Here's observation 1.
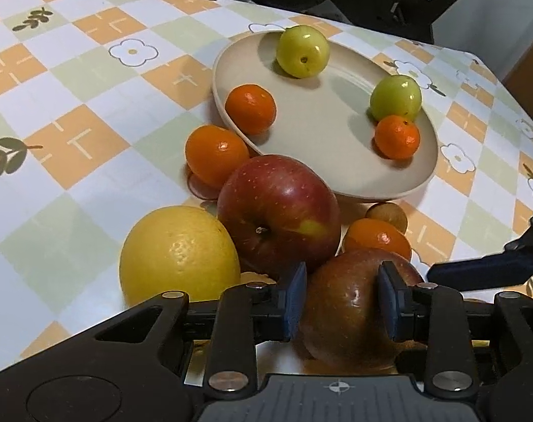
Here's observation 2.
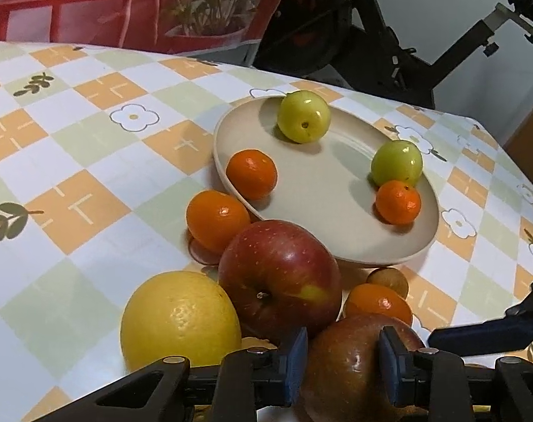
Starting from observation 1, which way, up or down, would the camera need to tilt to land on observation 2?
Up
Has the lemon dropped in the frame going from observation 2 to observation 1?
No
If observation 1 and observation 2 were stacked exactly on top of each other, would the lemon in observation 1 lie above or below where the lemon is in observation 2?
Above
